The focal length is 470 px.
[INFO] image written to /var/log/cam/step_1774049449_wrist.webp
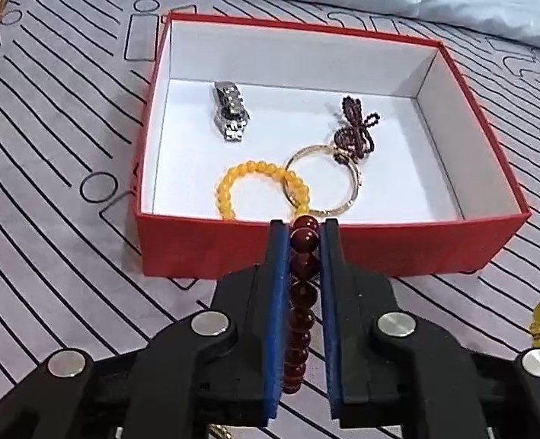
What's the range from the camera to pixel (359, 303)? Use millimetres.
91
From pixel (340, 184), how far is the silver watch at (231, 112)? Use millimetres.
97
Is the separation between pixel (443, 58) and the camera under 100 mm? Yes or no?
no
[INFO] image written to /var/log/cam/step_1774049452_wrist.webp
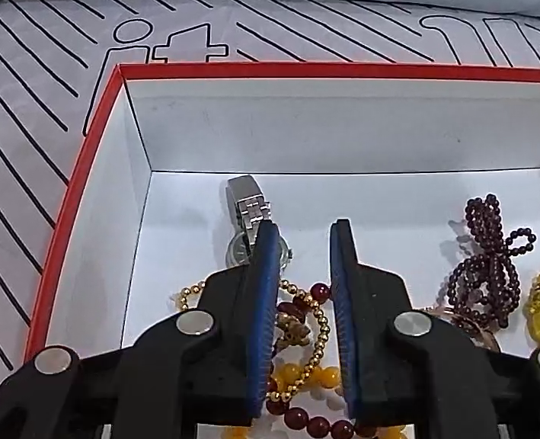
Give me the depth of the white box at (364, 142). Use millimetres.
197
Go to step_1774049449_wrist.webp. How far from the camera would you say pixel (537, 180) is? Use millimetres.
367
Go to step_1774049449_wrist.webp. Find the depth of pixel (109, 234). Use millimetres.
281
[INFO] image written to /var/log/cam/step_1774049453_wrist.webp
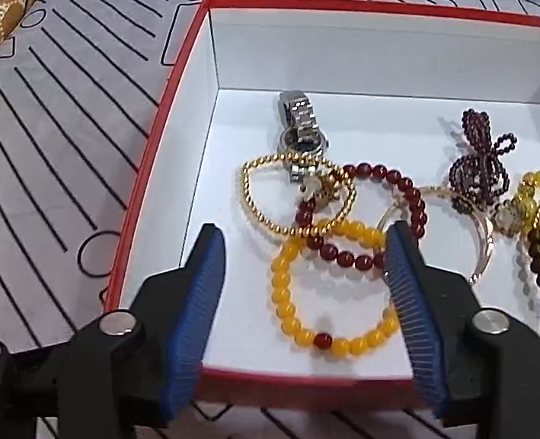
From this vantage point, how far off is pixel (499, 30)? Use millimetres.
218
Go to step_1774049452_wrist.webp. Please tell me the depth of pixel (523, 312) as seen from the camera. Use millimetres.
175
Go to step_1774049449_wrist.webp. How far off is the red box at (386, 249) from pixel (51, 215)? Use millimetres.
206
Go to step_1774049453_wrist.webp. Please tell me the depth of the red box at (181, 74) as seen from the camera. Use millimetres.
197
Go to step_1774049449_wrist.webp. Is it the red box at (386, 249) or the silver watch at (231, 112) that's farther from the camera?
silver watch
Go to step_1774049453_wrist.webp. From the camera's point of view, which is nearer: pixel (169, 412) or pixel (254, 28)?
pixel (169, 412)
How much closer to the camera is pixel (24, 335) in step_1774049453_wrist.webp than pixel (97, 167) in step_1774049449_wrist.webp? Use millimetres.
116
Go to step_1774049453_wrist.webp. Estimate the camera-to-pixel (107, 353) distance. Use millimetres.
75
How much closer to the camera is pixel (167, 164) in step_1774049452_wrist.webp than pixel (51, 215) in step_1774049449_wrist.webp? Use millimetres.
67
